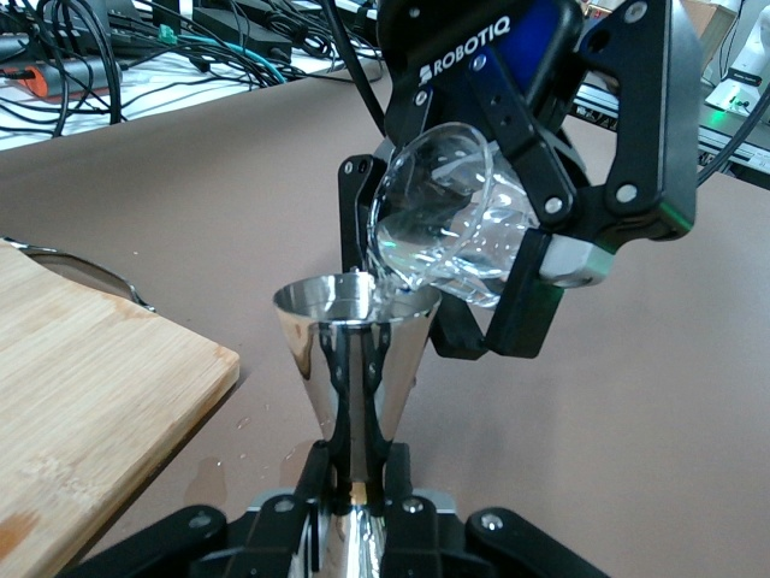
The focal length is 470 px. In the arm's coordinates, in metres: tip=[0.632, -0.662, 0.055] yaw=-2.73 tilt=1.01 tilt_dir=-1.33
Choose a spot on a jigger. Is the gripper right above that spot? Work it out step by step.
Jigger: pixel (354, 349)
Going straight down, the gripper lands at: (359, 470)
Gap right in the image ≈ -0.014 m
Gap up in the image ≈ -0.004 m
Image right, in the arm's axes = (cos(yaw), sin(yaw)) = (cos(-2.73), sin(-2.73)) = (-0.916, -0.400)
Image up, in the arm's axes = (-sin(yaw), cos(yaw)) = (0.400, -0.916)
Move = gap right × image right + gap up × image up = -0.014 × (-0.916, -0.400) + (-0.004) × (0.400, -0.916) = (0.011, 0.009) m
Goal = tip + move = (0.632, -0.662) + (0.011, 0.009) = (0.643, -0.653) m
Distance to move = √(0.011² + 0.009²) = 0.014 m
Lined up (within 0.02 m)? 0.014 < 0.02, so yes
